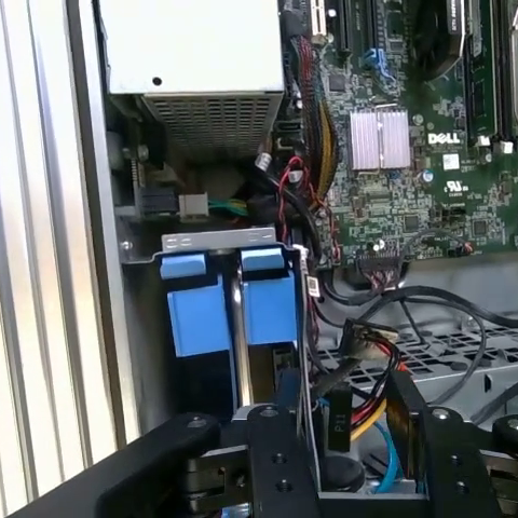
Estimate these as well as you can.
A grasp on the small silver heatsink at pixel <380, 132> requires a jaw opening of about 5 centimeters.
